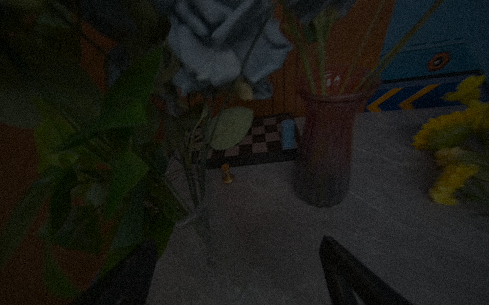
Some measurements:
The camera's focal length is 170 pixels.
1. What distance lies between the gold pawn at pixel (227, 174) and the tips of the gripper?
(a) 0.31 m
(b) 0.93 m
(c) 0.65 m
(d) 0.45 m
(a) 0.31 m
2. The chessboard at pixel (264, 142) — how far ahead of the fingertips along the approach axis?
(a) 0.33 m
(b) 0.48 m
(a) 0.33 m
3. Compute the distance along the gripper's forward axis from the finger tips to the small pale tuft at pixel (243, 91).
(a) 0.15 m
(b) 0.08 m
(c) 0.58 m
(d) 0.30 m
(b) 0.08 m
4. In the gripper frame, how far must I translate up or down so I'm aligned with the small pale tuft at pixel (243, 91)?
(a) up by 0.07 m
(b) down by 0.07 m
(a) up by 0.07 m
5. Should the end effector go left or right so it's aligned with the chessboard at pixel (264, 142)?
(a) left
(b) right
(b) right
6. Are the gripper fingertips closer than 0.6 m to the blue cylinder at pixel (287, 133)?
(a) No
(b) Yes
(b) Yes
